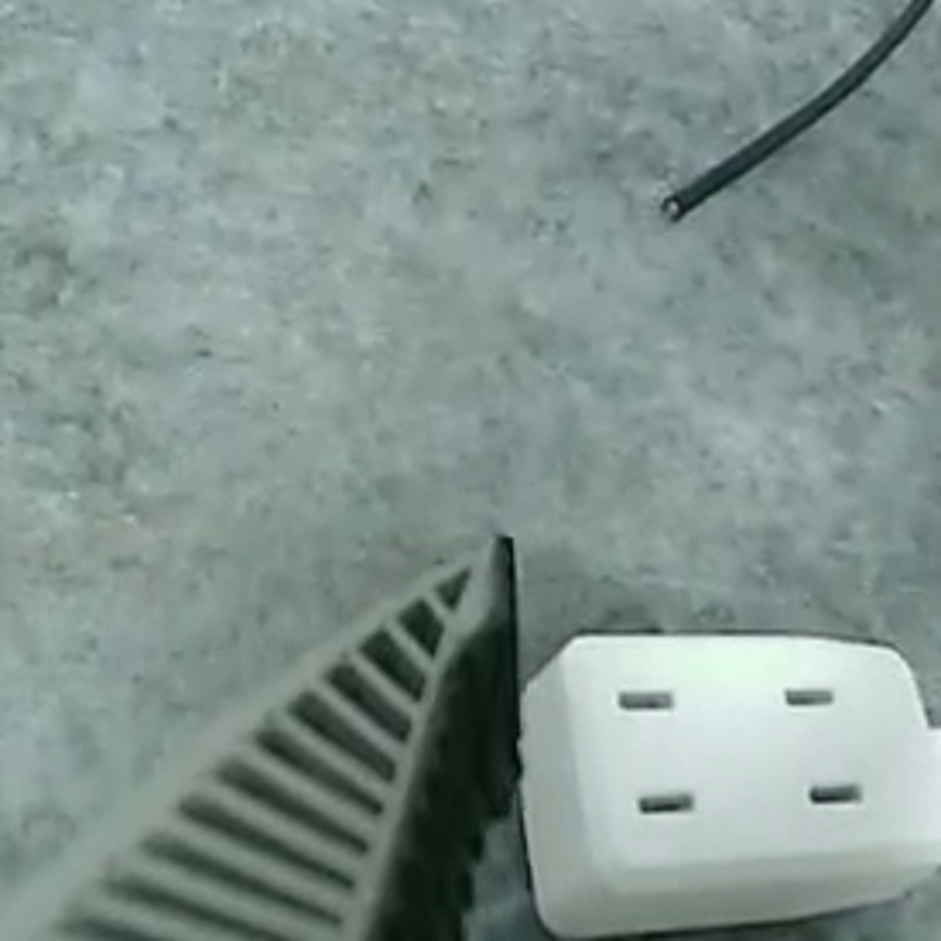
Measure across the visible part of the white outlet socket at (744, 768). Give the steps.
Physical size ≈ 3.2 cm
Edge pixels: (744, 638), (744, 922)
Apparent size = 922 − 638 = 284 px
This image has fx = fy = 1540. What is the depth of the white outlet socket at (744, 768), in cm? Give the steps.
Depth = focal length × physical size / apparent size = 1540 × 3.2 / 284 = 17.4 cm
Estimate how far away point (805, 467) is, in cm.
22.8
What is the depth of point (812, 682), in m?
0.19
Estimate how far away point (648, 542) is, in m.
0.21
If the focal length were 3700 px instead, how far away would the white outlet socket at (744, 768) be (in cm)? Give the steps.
Depth = focal length × physical size / apparent size = 3700 × 3.2 / 284 = 41.7 cm
